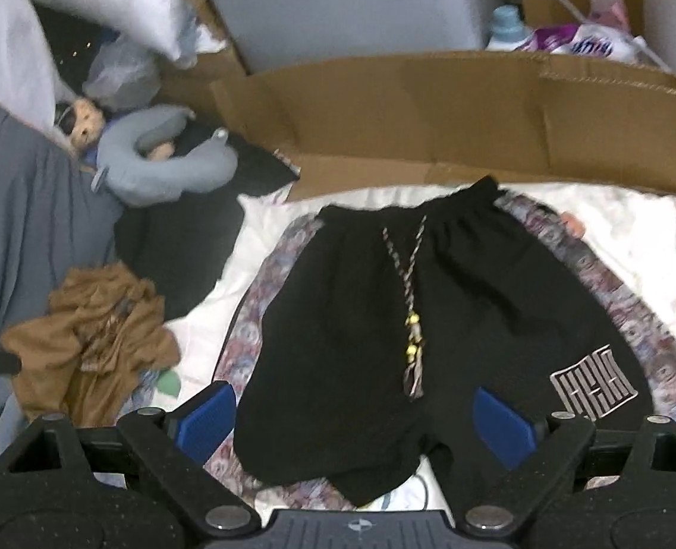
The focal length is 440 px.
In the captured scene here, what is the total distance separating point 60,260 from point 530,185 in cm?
83.8

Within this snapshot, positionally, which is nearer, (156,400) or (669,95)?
(669,95)

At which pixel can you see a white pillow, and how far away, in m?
(623, 245), 0.523 m

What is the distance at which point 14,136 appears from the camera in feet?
2.161

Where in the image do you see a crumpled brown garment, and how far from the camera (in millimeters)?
(94,346), 636 millimeters

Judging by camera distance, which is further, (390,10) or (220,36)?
(220,36)

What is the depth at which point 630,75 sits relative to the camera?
44.6 cm

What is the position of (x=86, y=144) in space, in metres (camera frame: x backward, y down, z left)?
(-0.791, -0.271, 0.524)

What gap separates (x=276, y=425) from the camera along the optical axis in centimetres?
56.0

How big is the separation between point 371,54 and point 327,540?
0.711 metres

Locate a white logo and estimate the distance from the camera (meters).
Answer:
(596, 384), 0.442 meters

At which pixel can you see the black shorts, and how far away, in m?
(427,334), 0.558 m

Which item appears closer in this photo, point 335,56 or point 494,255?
point 494,255

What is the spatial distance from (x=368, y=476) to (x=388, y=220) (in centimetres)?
36.8

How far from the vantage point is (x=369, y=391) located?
544 millimetres

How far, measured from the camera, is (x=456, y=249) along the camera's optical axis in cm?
59.2

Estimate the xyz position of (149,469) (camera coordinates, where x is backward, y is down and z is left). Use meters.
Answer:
(-0.069, 0.034, 0.034)

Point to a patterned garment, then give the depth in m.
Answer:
(248, 352), 0.652 m

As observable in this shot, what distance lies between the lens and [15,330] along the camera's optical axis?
1.903ft

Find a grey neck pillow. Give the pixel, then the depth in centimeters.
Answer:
(165,167), 75.0 centimeters

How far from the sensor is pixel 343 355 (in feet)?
1.901

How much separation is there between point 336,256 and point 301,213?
148 mm

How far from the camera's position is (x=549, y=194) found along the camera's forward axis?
2.037 ft
